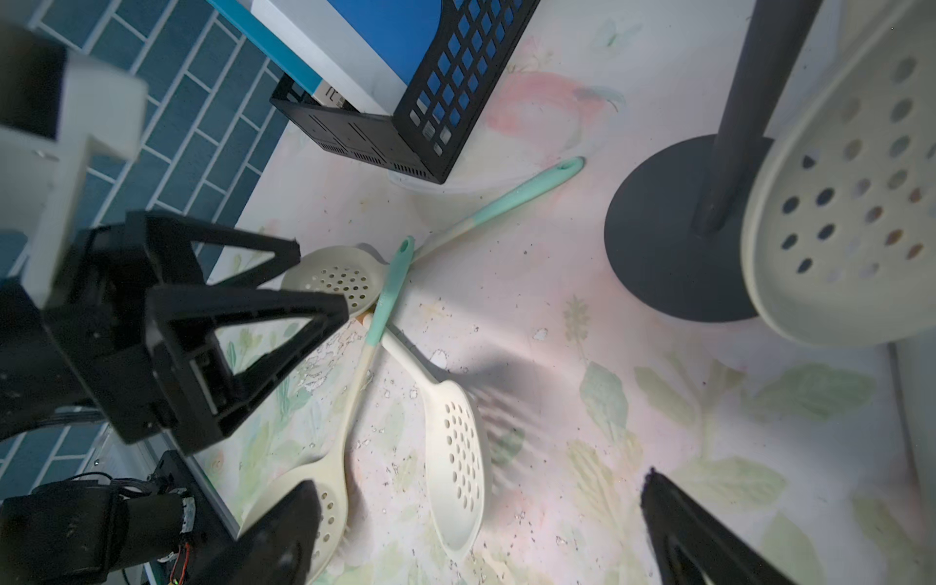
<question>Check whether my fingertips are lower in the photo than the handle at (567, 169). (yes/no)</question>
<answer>Yes.</answer>
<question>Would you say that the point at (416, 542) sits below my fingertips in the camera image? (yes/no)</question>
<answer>Yes.</answer>
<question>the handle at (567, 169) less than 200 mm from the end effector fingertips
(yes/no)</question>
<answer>No.</answer>
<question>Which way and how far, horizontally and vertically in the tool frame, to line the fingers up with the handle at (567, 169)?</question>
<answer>Right: 84 mm, then up: 55 mm.</answer>
